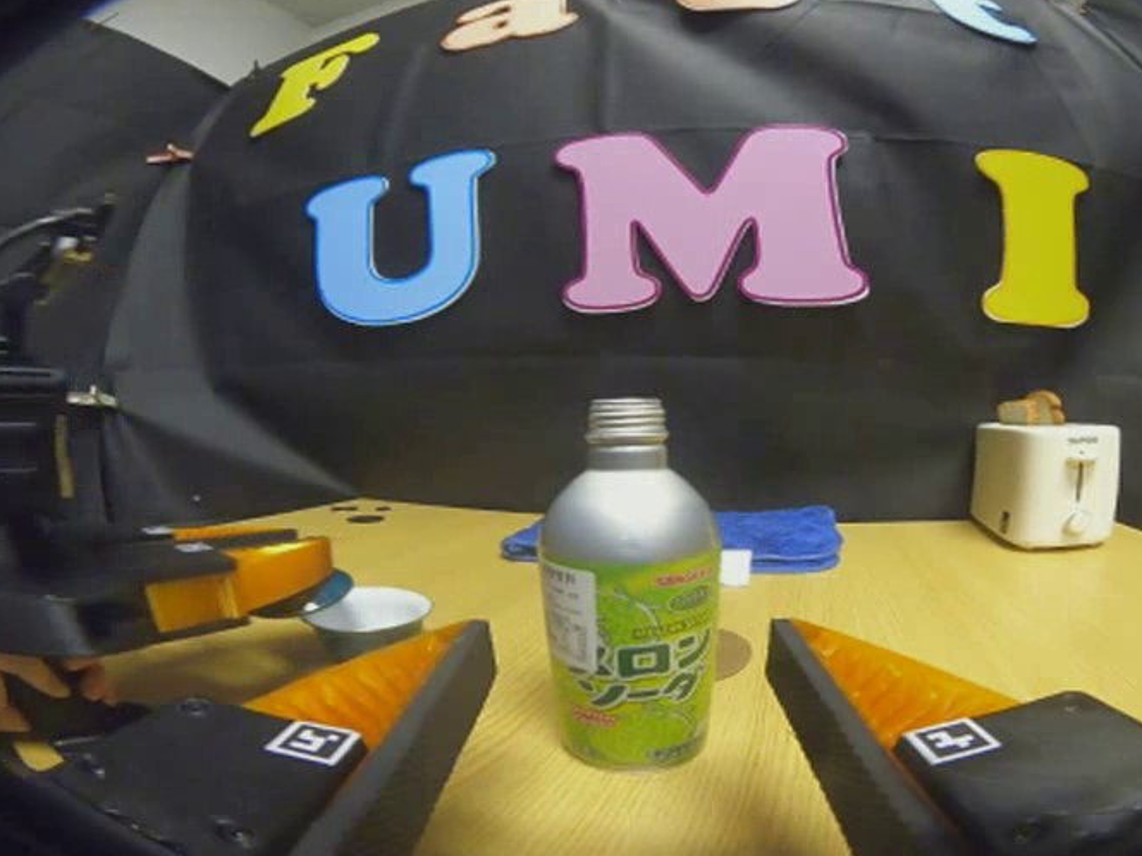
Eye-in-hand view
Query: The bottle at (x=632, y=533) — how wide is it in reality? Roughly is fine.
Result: Around 0.06 metres, I'd say.
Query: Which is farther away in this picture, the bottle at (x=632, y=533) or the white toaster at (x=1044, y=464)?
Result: The white toaster is more distant.
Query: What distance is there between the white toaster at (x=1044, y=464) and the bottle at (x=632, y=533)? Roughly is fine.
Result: Roughly 0.47 metres in a straight line.
